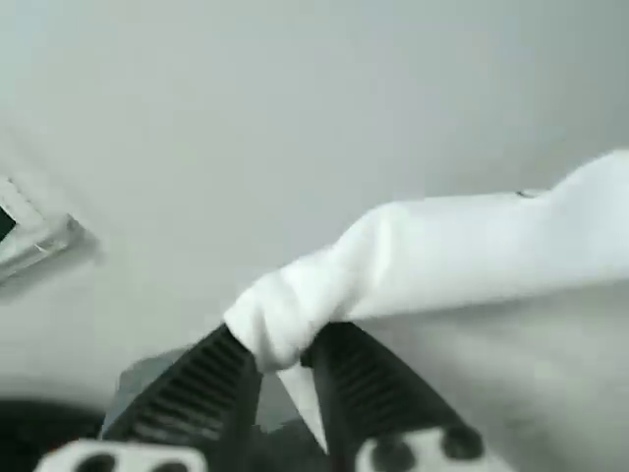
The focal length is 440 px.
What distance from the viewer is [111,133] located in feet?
1.702

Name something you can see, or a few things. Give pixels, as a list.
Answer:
- white shirt (473, 246)

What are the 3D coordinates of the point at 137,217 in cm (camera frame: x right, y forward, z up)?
(-22.8, 57.7, 2.5)

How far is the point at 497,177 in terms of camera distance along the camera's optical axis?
1.912ft

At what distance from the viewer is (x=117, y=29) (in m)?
0.463

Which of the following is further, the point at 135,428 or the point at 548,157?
the point at 548,157

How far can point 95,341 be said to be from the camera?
0.684 m

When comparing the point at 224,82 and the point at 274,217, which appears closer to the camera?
the point at 224,82

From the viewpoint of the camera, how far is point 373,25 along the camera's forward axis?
481 millimetres

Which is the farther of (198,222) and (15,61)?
(198,222)

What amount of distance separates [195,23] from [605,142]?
518mm

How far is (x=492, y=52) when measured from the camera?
1.659 ft

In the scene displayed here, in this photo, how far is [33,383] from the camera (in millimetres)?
724

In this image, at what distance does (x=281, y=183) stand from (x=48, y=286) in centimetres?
36.2

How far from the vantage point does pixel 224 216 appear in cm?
58.4

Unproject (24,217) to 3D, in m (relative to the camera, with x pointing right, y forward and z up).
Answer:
(-0.358, 0.552, 0.024)

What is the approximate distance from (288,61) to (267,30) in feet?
0.122

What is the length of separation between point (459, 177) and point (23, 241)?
0.563 m
